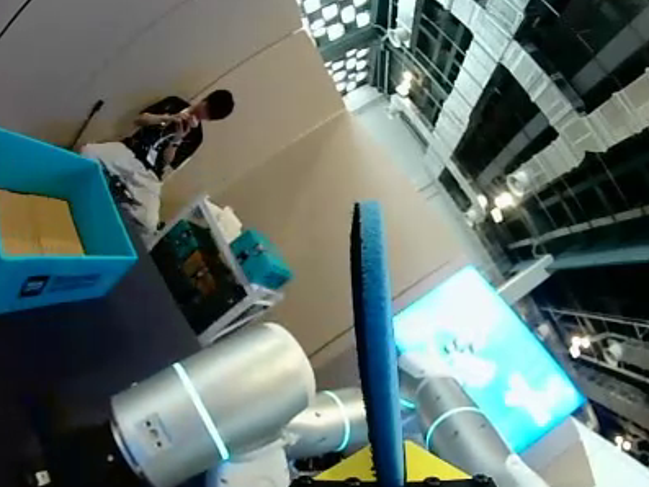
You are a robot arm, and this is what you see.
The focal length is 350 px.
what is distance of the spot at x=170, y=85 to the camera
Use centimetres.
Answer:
The camera is 203.0 cm from the spot at x=170, y=85.
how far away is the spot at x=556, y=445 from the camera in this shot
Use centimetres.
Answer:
Depth: 163.8 cm.
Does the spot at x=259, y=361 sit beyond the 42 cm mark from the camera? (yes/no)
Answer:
no
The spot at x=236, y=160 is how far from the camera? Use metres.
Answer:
The depth is 2.681 m.
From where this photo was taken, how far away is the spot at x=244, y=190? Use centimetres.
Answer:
The depth is 275.1 cm.
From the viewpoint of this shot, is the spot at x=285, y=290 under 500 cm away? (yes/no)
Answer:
yes
